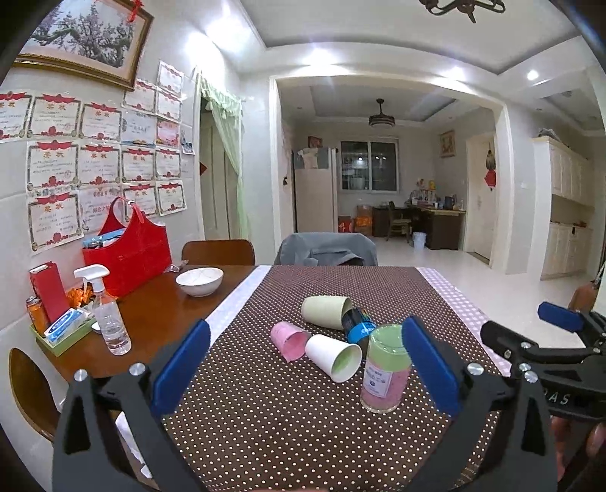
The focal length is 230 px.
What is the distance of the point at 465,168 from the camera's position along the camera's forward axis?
126.76 inches

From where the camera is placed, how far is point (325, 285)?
0.771 m

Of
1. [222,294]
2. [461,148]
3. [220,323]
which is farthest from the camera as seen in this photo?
[461,148]

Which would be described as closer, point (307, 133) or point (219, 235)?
point (219, 235)

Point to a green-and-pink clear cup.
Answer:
(385, 369)

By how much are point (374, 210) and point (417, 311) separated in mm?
4473

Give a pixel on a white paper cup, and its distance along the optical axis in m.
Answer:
[333,358], 0.343 m

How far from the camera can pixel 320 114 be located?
418.6cm

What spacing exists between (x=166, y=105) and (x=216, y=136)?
3.963ft

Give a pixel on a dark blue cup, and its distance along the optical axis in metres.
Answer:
(358, 326), 0.432 metres

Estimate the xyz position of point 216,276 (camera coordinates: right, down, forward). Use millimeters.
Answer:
(-312, 83, 783)

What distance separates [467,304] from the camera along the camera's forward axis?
0.563m

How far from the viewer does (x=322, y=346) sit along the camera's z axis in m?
0.382

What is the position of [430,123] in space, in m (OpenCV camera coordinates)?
(2.622, -2.729, 3.815)

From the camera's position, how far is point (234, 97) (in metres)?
1.986

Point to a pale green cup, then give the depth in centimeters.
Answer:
[327,311], 50.5 centimeters

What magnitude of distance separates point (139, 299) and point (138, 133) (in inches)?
34.35

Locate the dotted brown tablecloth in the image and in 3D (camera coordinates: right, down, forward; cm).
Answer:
(284,416), at (-3.0, 24.6, 28.8)

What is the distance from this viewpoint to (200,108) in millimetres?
1580

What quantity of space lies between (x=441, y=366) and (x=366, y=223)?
16.496 feet

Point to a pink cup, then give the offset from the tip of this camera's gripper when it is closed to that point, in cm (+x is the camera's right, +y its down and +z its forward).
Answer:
[291, 340], offset (-2.6, 13.0, 29.2)

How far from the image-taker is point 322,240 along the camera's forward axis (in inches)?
47.36

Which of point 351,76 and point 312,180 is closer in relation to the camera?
point 351,76
